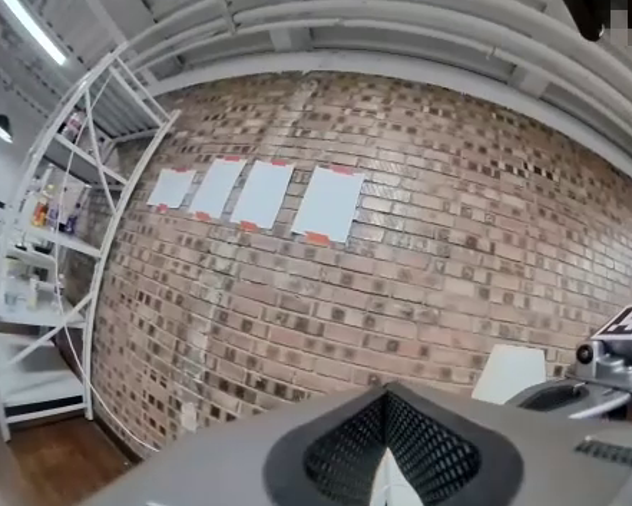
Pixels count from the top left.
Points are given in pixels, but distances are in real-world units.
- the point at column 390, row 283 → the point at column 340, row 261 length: 18.7 cm
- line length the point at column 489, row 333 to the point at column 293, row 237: 78.1 cm
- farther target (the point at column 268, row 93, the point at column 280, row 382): the point at column 268, row 93
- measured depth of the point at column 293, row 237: 81.8 cm
